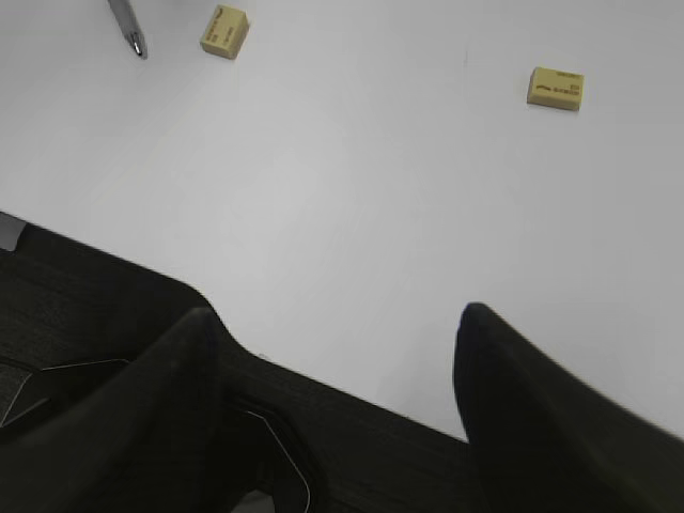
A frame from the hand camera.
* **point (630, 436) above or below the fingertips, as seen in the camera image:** below
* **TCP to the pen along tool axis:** 0.299 meters
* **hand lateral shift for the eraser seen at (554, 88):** 0.143 meters right
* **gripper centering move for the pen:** 0.139 meters left, 0.058 meters up
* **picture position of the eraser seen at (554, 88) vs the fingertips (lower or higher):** higher
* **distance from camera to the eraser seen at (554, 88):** 0.339 meters
